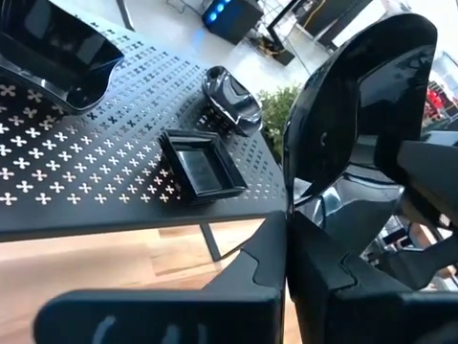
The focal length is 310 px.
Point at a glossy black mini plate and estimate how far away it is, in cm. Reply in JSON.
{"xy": [20, 37], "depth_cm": 20.8}
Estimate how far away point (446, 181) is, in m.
0.146
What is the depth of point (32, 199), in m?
0.168
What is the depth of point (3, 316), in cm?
24.9
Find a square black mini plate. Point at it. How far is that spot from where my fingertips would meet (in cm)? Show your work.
Where the fingertips would meet: pixel (290, 228), depth ≈ 11.0 cm
Square black mini plate: pixel (207, 174), depth ≈ 26.9 cm
Ahead = object depth - fingertip depth = 26.9 - 11.0 = 15.9 cm
Right of the fingertips ≈ -5.7 cm
Down from the fingertips ≈ -1.9 cm
Distance = √(ahead² + right² + down²) = √(15.9² + (-5.7)² + (-1.9)²) = 17.0 cm
